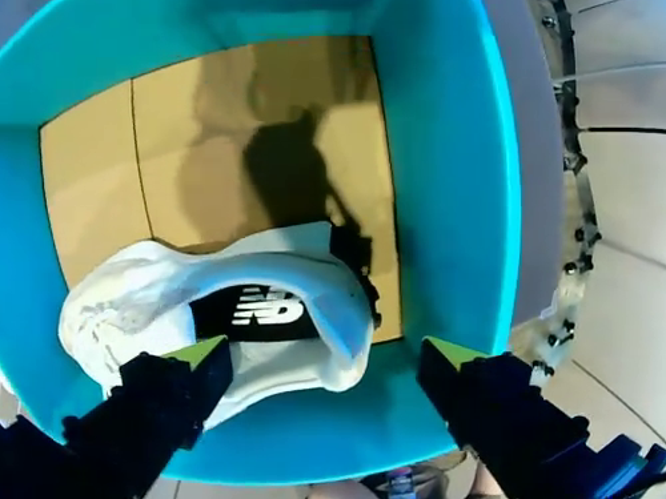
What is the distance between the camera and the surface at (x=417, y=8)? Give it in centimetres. 10.7 cm
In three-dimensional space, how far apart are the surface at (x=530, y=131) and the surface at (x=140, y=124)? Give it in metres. 0.385 m
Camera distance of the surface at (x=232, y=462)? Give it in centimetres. 13.4 cm
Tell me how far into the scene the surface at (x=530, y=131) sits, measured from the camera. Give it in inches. 9.1 in
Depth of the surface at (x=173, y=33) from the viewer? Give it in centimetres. 12.9 cm
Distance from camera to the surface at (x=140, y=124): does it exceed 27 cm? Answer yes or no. no
